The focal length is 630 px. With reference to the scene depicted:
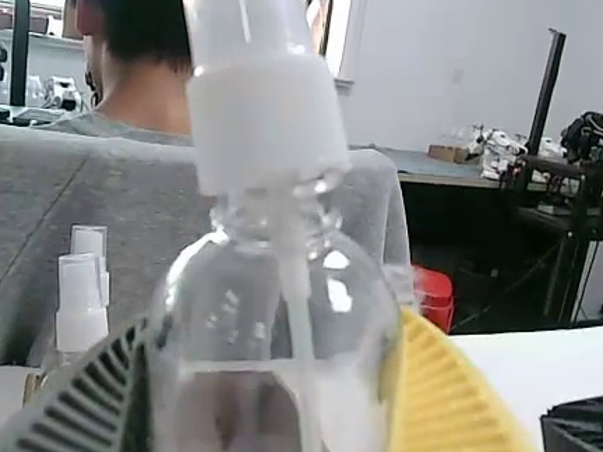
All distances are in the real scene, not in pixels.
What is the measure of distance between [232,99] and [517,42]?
293.6 centimetres

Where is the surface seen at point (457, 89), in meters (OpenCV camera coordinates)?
(0.662, -0.583, 2.739)

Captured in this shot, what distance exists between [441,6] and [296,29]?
271.6 centimetres

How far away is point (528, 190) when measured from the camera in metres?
2.110

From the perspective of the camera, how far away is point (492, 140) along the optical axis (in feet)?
7.326

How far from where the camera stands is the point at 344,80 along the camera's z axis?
2.498 meters

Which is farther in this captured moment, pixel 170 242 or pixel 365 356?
pixel 170 242

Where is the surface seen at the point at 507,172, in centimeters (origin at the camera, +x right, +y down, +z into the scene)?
(65.6, -17.4, 208.5)

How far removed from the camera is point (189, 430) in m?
0.100

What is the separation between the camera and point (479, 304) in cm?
208.8

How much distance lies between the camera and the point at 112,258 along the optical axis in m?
0.475

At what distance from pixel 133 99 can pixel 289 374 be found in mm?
529

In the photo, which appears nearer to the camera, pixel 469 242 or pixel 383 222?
pixel 383 222

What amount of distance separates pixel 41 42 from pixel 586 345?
2.156 meters

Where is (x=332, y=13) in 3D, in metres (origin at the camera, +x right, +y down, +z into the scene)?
(0.126, -0.848, 2.491)

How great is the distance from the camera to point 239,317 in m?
0.097

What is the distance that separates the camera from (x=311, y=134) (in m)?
0.092

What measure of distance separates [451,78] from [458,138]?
11.38 inches

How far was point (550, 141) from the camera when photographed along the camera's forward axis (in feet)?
7.459

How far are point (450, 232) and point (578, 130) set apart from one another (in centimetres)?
50.8

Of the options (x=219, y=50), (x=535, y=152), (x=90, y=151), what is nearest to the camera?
(x=219, y=50)

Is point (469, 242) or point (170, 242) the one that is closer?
point (170, 242)

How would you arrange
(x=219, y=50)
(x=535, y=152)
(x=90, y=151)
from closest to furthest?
1. (x=219, y=50)
2. (x=90, y=151)
3. (x=535, y=152)
